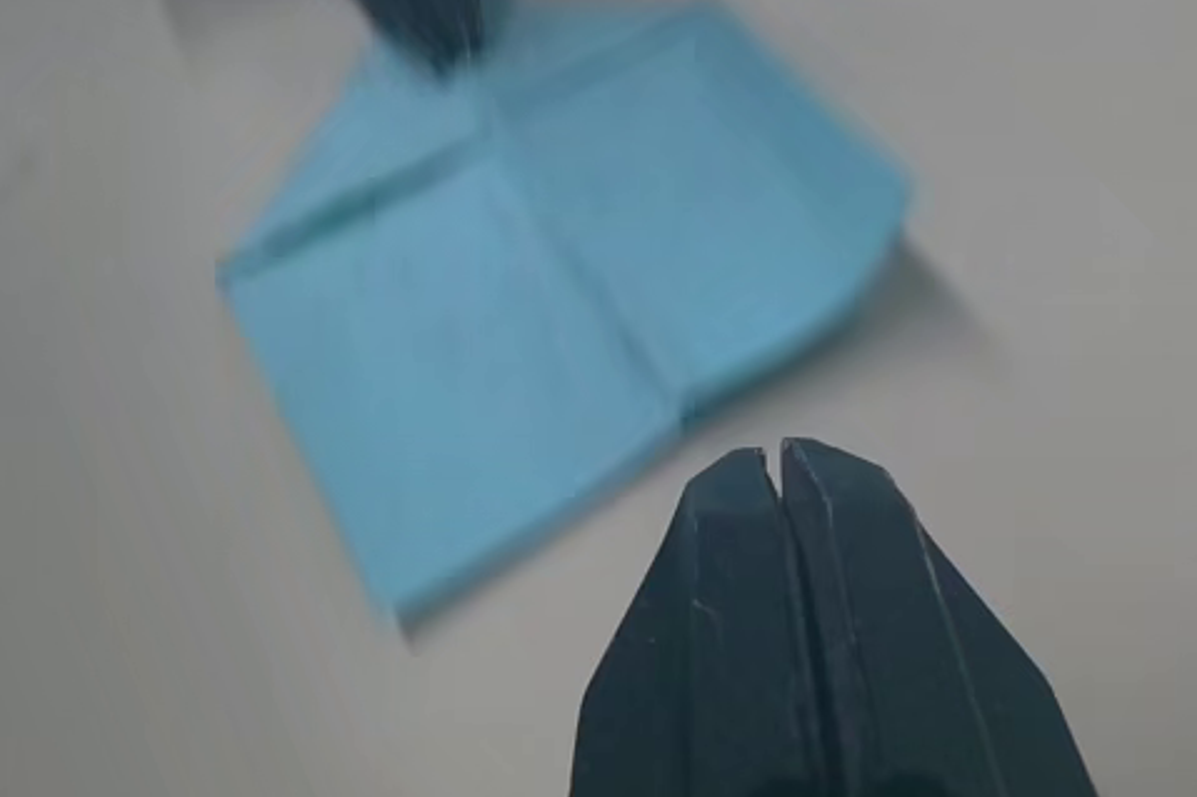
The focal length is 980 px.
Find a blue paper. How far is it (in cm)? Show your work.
Pixel: (521, 263)
Edge pixels: (287, 419), (776, 60)
Apparent size = √((776 - 287)² + (419 - 60)²) = 607 px
Actual size ≈ 10.6 cm
Depth = focal length · actual size / apparent size = 980 · 10.6 / 607 = 17.1 cm
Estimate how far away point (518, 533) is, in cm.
13.5
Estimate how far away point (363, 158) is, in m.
0.180
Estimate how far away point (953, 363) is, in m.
0.140
